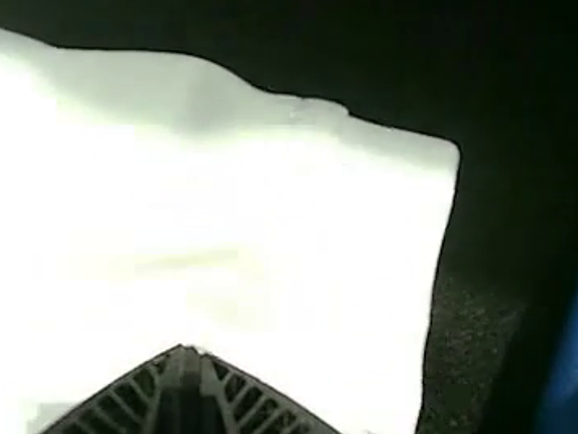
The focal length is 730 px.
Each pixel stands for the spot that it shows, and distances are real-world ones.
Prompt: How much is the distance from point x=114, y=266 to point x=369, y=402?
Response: 5.6 cm

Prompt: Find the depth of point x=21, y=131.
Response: 13.6 cm

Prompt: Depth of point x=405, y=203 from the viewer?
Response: 14.3 cm

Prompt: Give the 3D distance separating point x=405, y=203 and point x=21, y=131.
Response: 7.4 cm

